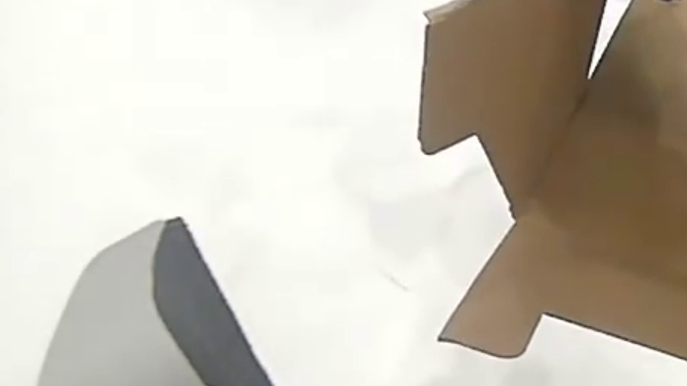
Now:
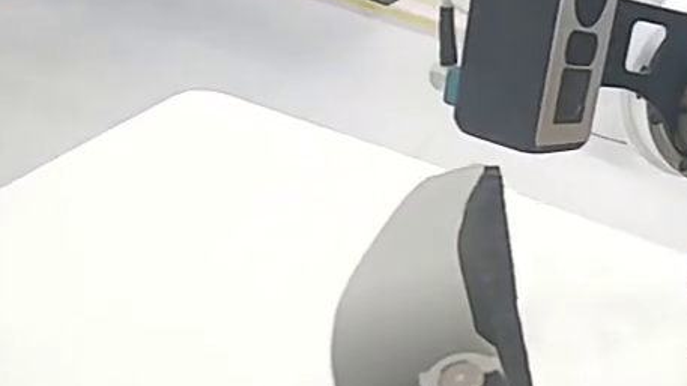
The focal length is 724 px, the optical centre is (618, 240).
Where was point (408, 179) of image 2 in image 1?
out of view
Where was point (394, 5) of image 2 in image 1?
out of view
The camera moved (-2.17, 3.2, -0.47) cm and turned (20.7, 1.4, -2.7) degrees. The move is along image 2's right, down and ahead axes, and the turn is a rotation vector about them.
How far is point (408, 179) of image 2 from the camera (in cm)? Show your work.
In image 1: out of view, so can't triangulate
Estimated depth: about 61.3 cm
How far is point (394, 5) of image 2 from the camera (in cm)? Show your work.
In image 1: out of view, so can't triangulate
Estimated depth: about 308.6 cm
